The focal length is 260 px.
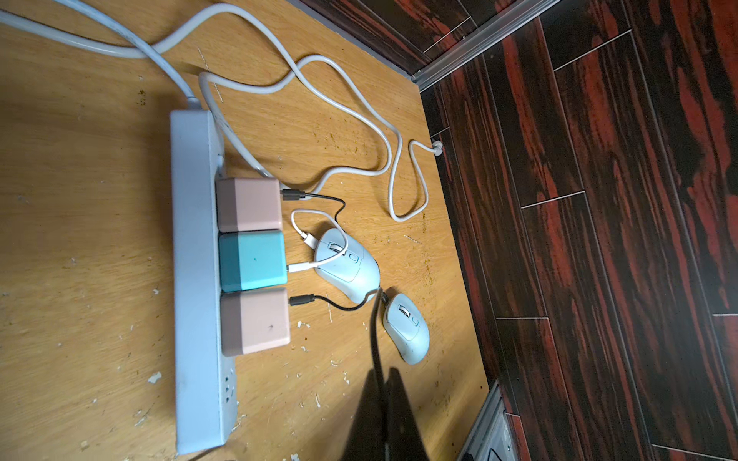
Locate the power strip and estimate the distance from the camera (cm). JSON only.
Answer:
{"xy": [196, 279], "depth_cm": 17.1}

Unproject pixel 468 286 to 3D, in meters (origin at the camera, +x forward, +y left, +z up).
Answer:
(0.644, -0.224, -0.124)

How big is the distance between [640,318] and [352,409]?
20.59 inches

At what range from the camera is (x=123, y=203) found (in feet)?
0.612

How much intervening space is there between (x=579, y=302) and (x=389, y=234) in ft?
1.335

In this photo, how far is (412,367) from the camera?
0.408 metres

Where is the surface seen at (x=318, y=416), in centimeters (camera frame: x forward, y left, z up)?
(27.2, 6.3, -18.0)

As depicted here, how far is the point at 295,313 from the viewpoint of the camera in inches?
10.80

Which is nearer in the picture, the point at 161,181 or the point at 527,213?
the point at 161,181

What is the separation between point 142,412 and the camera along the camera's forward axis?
175mm

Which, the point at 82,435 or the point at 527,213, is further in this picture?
the point at 527,213

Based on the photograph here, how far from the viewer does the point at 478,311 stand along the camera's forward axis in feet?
2.083

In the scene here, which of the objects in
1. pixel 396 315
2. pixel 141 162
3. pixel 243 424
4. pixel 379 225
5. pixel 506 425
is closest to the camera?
pixel 141 162

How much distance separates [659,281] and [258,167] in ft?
2.091

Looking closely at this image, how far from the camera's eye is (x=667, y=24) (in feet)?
1.325

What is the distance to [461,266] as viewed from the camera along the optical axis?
2.130 ft

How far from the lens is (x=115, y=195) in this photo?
184 mm

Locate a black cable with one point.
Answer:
(373, 327)

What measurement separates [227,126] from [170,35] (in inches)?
3.44
